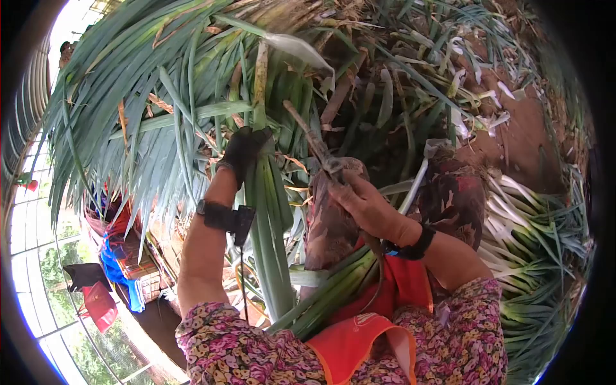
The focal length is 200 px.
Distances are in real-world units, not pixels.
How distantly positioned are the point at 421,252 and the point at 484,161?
0.671 meters

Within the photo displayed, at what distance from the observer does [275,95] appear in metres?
0.445

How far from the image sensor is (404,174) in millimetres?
577

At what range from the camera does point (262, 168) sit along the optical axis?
35.4 cm

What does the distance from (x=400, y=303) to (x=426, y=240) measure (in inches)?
6.11

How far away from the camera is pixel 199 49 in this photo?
0.363 m

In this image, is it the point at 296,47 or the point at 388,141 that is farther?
the point at 388,141

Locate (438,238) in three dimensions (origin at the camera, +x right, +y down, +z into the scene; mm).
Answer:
(195, 62, 227)

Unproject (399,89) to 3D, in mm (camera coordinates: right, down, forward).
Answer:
(345, -368, 557)

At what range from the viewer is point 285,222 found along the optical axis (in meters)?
0.360

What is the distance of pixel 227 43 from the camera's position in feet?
1.234

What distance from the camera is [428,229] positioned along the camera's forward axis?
0.772ft

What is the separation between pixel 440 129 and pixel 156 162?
90.9 centimetres

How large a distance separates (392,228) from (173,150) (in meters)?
0.509

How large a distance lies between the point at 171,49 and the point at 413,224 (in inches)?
23.71

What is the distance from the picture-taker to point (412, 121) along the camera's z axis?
1.856ft

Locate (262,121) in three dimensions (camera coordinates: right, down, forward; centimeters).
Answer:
(-7.7, -14.5, 36.6)

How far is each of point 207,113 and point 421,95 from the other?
65.4cm

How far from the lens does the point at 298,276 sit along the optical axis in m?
0.340
